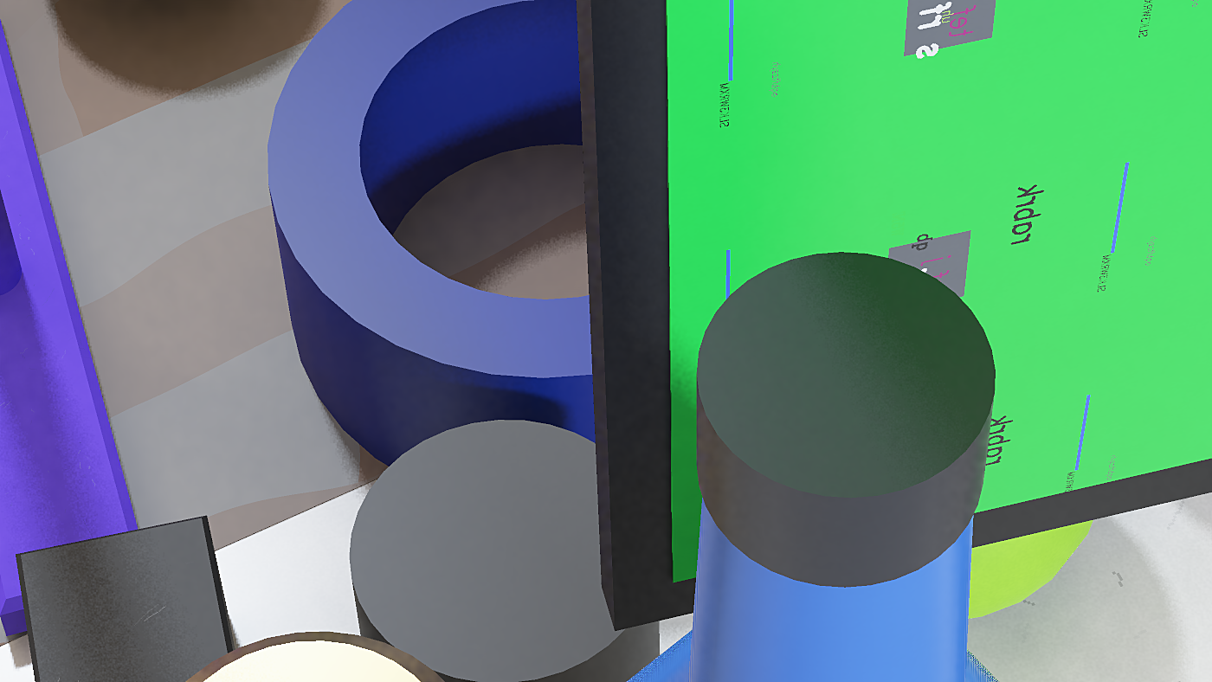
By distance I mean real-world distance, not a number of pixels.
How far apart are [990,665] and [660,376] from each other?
0.223 metres

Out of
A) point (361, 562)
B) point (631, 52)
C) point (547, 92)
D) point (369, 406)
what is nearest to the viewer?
point (631, 52)

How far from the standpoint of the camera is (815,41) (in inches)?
16.39

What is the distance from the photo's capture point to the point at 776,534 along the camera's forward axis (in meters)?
0.347

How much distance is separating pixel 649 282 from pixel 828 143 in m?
0.032

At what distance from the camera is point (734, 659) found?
374mm

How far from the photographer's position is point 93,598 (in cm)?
64.2

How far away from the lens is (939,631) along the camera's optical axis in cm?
36.9

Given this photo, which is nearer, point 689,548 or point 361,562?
point 689,548

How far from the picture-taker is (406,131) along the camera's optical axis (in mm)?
718

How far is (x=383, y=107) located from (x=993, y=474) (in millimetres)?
229

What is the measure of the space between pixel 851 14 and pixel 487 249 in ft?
1.060

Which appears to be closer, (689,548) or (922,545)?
(922,545)

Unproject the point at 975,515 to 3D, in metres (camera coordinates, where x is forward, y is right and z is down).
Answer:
(0.518, 0.055, 0.026)

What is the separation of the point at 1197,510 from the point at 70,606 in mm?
224

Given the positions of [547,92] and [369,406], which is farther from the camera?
[547,92]

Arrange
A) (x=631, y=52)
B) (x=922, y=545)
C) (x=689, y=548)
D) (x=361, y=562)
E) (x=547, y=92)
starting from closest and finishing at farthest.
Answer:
(x=922, y=545)
(x=631, y=52)
(x=689, y=548)
(x=361, y=562)
(x=547, y=92)

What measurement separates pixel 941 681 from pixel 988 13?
8.8 centimetres

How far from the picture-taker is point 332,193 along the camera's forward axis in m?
0.680

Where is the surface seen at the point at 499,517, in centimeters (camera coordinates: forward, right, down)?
(63.4, -1.9, 3.2)

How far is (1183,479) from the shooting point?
52.5cm

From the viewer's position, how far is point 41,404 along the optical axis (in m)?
0.697

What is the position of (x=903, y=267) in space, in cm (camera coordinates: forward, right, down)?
(35.4, 3.1, -0.7)
